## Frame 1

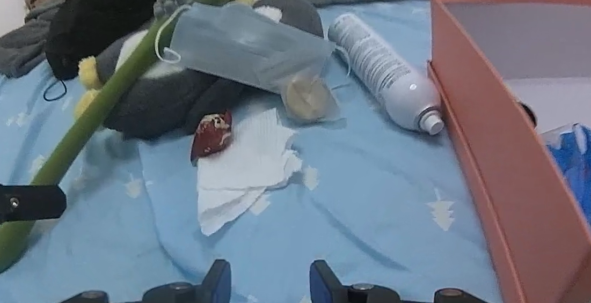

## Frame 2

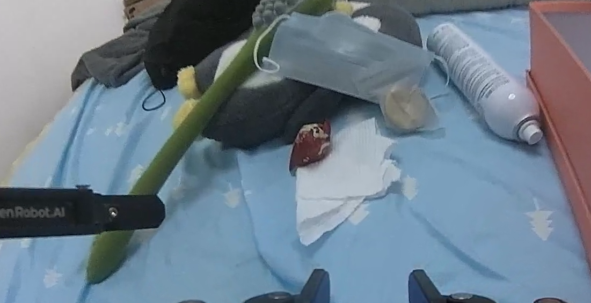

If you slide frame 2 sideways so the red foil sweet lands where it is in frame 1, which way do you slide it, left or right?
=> left
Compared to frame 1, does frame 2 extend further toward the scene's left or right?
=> left
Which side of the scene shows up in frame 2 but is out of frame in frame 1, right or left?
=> left
